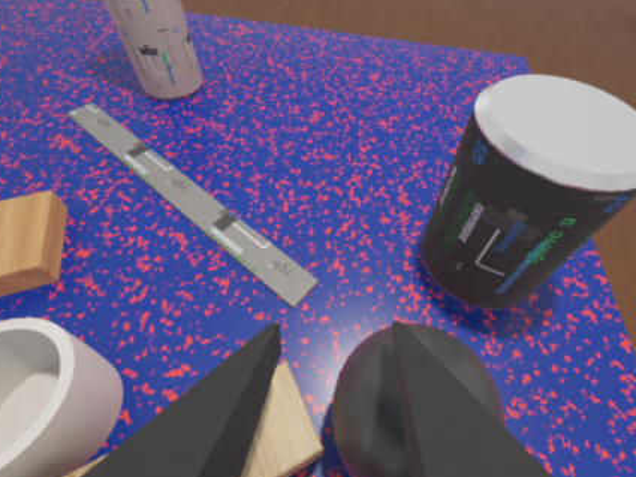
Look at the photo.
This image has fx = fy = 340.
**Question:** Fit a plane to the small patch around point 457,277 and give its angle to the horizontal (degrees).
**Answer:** 90 degrees

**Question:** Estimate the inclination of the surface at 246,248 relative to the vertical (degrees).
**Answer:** 90 degrees

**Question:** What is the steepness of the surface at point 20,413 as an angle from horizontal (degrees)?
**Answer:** 0 degrees

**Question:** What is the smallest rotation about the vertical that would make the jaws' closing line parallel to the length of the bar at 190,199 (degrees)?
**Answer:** 39 degrees

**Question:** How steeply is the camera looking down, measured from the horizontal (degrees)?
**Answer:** 55 degrees

